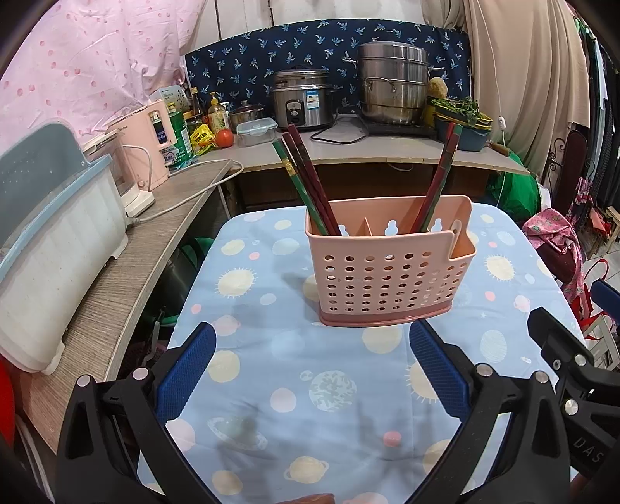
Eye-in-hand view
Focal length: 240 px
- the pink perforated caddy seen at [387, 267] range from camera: 22.3 cm
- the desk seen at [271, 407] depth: 22.3 cm
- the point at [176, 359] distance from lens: 7.4 cm
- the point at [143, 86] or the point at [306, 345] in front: the point at [306, 345]
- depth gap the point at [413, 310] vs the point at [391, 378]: 4.1 cm
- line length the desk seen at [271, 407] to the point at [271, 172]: 71.5 cm
